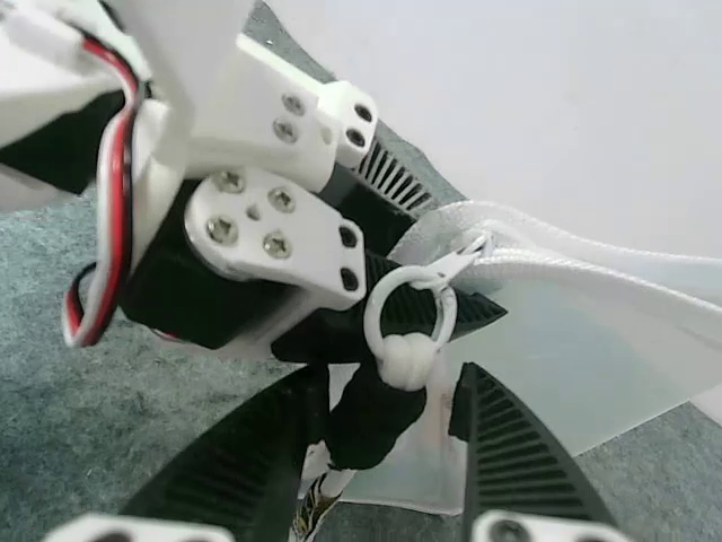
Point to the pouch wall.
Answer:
(564, 339)

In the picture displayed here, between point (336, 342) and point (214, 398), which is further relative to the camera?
point (214, 398)

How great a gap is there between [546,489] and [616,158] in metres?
0.457

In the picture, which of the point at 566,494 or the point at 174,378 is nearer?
the point at 566,494

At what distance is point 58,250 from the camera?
0.998 ft

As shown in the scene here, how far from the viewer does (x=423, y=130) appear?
59.0 centimetres

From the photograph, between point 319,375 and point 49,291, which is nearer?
point 319,375

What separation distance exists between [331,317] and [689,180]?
42.9 cm

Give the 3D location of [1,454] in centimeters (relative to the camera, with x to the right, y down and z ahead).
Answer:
(-16.7, 8.2, 22.8)

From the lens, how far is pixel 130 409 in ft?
0.862

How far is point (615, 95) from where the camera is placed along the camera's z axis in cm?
45.8

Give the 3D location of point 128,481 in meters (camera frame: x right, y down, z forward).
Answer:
(-0.114, 0.099, 0.241)

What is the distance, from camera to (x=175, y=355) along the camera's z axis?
0.291m

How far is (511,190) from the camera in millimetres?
544

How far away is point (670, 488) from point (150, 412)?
1.224 feet

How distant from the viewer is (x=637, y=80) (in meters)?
0.443

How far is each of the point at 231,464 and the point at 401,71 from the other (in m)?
0.570

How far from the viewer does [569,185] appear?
0.506 metres

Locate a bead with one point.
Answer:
(405, 339)
